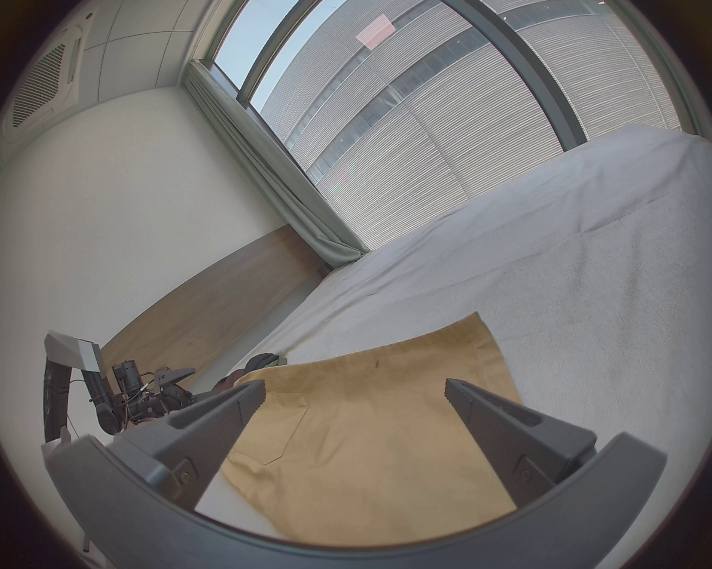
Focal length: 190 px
What's the distance to the spot at pixel [329, 209] from the camera position, in centimetres?
114.2 centimetres.
Calculate the distance from the spot at pixel [277, 164] to the spot at pixel [258, 345]. [centimetres]
107.2 centimetres.
How far does the spot at pixel [258, 345] lie from the point of view of this shot, in centimetres?
80.4 centimetres.
whats closer to the camera the spot at pixel [240, 315] or the spot at pixel [327, 211]
The spot at pixel [240, 315].
Which has the larger depth value, the spot at pixel [412, 164] or the spot at pixel [277, 164]?
The spot at pixel [277, 164].
At what distance from the camera does the spot at pixel [341, 365] appear, in centimetres?
25.9 centimetres.
